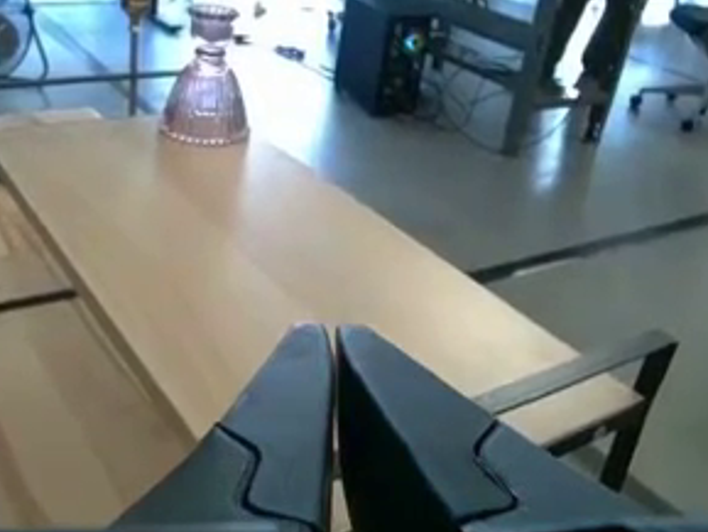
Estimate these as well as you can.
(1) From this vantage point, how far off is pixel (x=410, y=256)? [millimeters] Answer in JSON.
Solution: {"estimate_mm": 464}
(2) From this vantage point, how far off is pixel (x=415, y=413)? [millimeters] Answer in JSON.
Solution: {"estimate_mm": 80}
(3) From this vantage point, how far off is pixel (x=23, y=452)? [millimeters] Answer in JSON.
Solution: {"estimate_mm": 473}
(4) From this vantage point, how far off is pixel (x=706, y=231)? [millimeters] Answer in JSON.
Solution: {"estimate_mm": 3140}
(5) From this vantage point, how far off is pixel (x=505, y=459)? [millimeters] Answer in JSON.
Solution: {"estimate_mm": 70}
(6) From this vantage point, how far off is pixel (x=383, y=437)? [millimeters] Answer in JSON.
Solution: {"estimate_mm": 81}
